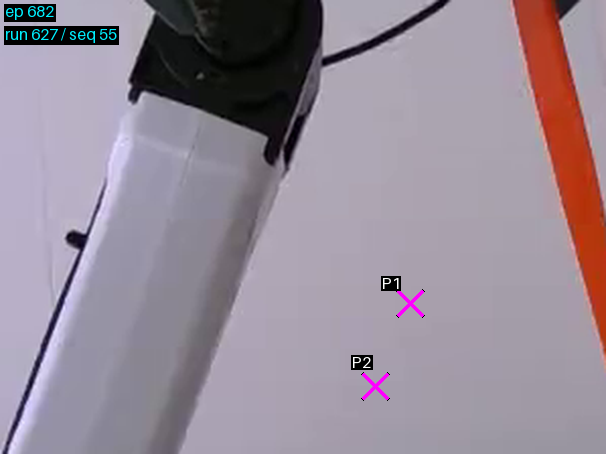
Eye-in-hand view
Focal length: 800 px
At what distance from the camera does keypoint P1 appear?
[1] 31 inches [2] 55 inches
[1]
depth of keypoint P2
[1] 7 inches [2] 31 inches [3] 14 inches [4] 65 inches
[2]
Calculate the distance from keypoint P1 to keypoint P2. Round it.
4 inches.
